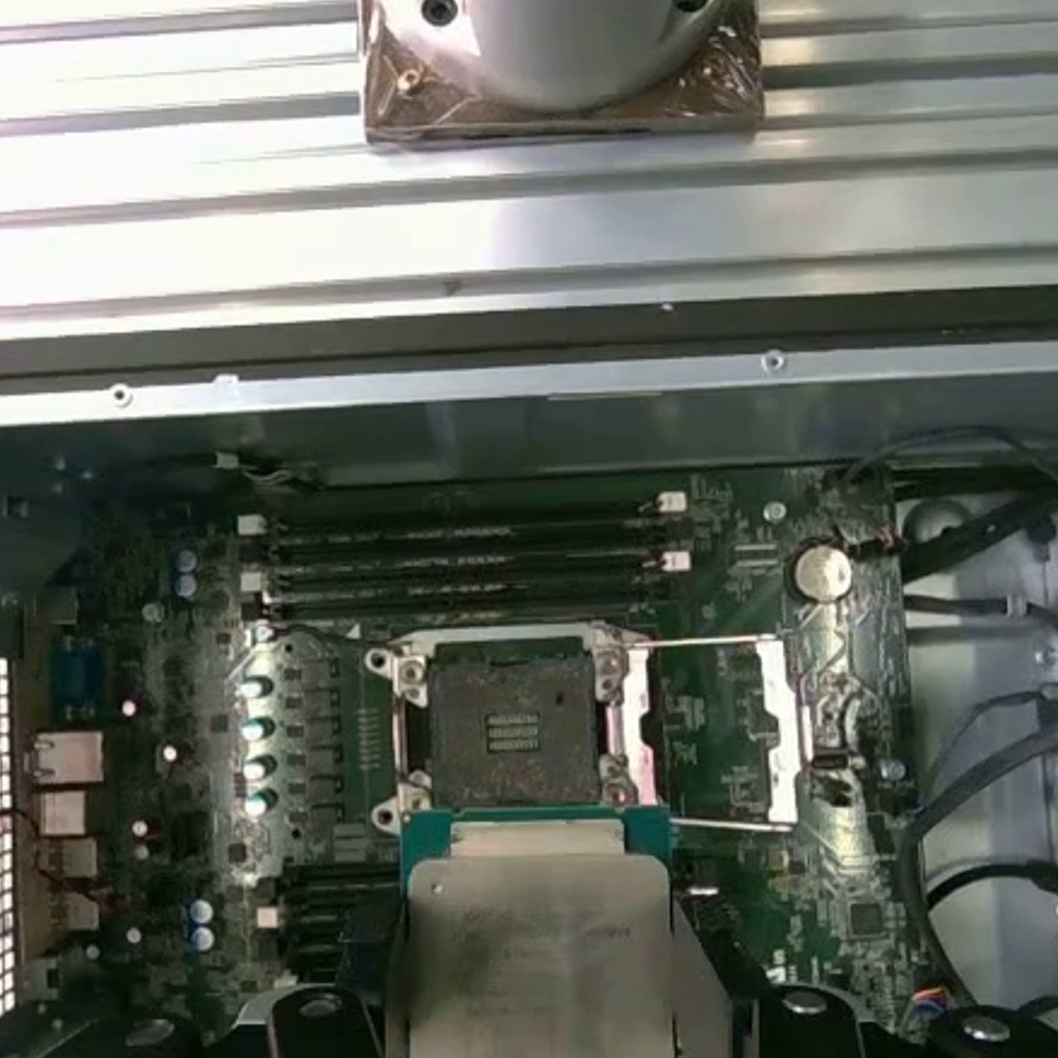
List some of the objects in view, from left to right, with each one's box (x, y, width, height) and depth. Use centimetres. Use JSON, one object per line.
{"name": "green motherboard", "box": [46, 470, 879, 566], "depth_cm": 34.4}
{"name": "black CPU socket", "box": [429, 656, 171, 154], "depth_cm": 33.9}

